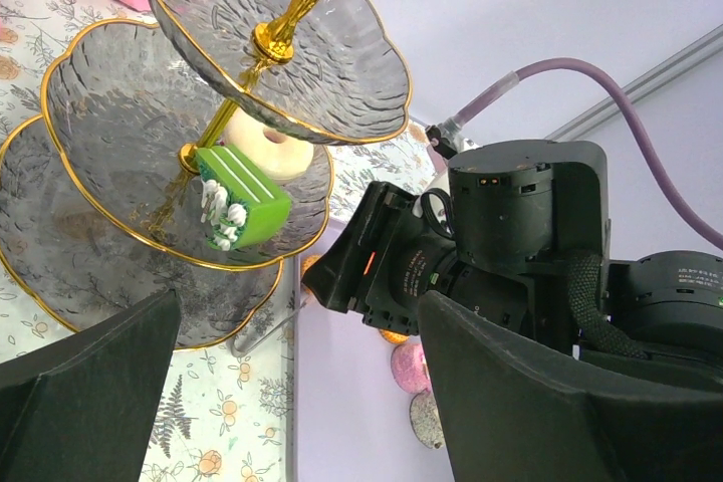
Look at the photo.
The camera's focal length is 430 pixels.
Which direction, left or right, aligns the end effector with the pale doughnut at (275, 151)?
left

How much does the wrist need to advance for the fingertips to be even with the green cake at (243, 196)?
10.2 cm

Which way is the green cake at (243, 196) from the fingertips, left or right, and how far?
3.4 cm left

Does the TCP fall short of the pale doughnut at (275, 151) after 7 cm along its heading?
yes

